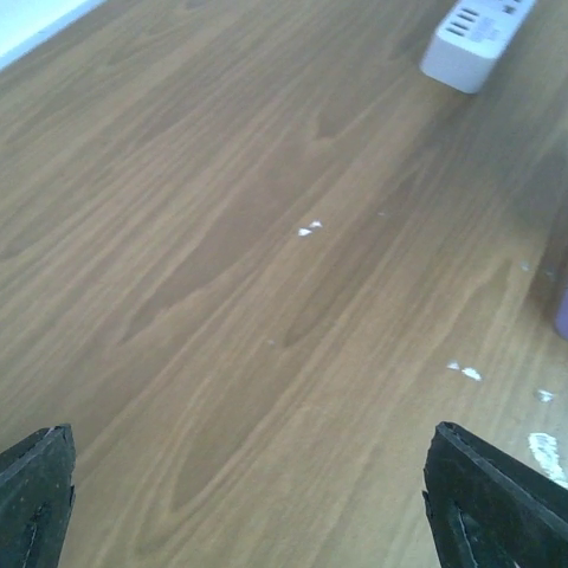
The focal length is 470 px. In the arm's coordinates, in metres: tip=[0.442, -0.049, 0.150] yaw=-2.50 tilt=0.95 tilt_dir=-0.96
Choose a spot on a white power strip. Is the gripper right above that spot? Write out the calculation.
White power strip: at (471, 40)
Where the gripper would land: (239, 503)
Error right in the picture ≈ 0.172 m
Error up in the picture ≈ 0.304 m
Picture right, in the arm's axes = (cos(yaw), sin(yaw)) = (cos(-2.50), sin(-2.50)) = (-0.801, -0.598)
Picture up, in the arm's axes = (-sin(yaw), cos(yaw)) = (0.598, -0.801)
Move = error right × picture right + error up × picture up = 0.172 × (-0.801, -0.598) + 0.304 × (0.598, -0.801) = (0.044, -0.346) m
Target = tip + move = (0.442, -0.049) + (0.044, -0.346) = (0.486, -0.395) m
Distance to move = √(0.044² + (-0.346)²) = 0.349 m
Lined up (within 0.02 m)? 0.349 ≥ 0.02, so no
